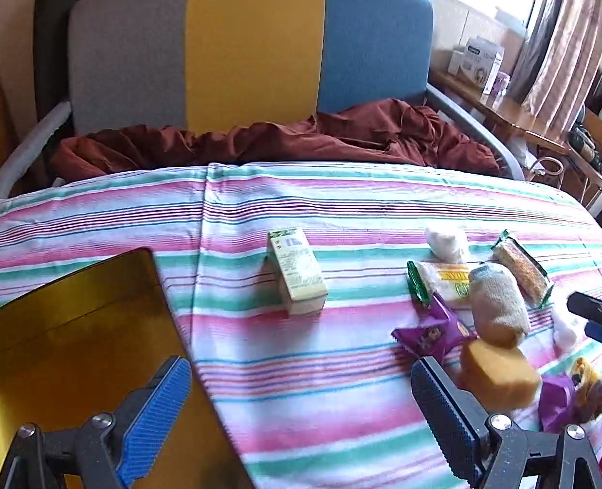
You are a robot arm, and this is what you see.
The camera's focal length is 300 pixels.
I need to know which is nearer the camera, the dark red cloth at (x=283, y=138) or the spot at pixel (x=265, y=17). Answer: That would be the dark red cloth at (x=283, y=138).
I want to know how far the wooden shelf at (x=521, y=118) is from the camera. Report lengths in cm. Answer: Somewhere near 87.1cm.
I want to know how far the spot at pixel (x=265, y=17) is from the gold tin box at (x=59, y=323). Report lengths in cm. Answer: About 82.3cm.
How far does the wooden shelf at (x=521, y=118) sit from the striped tablecloth at (x=312, y=410)? Report lengths in cm. Answer: Straight line: 127.3cm.
Tell me the distance between the camera and the striped tablecloth at (x=312, y=410). Report lengths in cm. Answer: 18.8cm or so.
Find the depth of the gold tin box at (x=59, y=323). Report lengths in cm. Answer: The gold tin box at (x=59, y=323) sits about 19.9cm away.
Is the spot at pixel (x=280, y=118) nearer than 200cm to the camera or not? (Y/N) Answer: Y
How far is the spot at pixel (x=65, y=202) from where the picture was taken? Report lengths in cm. Answer: Approximately 30.7cm.
